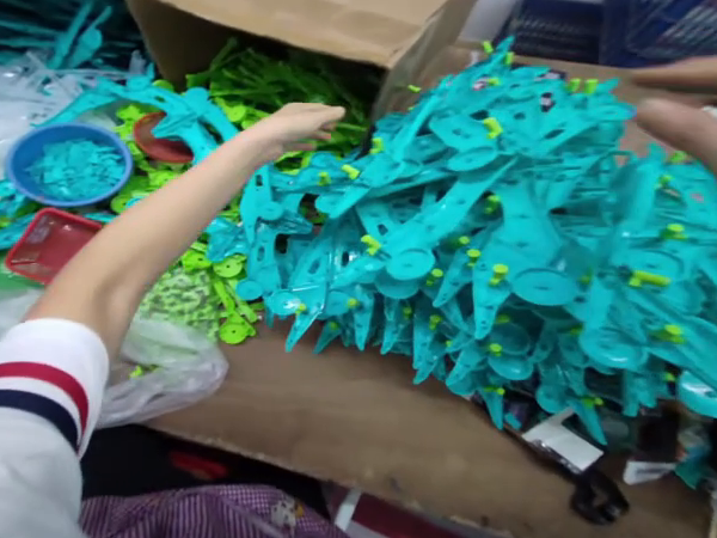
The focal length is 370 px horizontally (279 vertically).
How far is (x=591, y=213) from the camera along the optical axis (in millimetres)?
488

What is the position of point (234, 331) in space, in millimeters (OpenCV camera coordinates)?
(-205, 135, 617)

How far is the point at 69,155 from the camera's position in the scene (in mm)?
539

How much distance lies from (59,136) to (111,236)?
51.2 cm

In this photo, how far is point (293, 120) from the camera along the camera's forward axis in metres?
0.34

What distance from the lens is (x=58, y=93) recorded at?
1.903ft

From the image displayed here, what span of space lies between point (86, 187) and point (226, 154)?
0.45 m

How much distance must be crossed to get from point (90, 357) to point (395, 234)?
0.29 meters

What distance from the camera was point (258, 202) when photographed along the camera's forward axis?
587 millimetres

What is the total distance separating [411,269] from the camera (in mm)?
359

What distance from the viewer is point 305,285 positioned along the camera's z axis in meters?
0.52

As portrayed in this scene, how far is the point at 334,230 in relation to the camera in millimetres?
539

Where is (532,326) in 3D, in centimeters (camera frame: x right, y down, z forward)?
(18.4, 7.8, 48.6)

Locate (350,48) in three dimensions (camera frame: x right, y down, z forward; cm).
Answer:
(-0.6, -35.4, 41.6)

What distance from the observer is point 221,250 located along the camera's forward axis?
580 millimetres

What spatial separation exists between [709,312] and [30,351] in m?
0.61
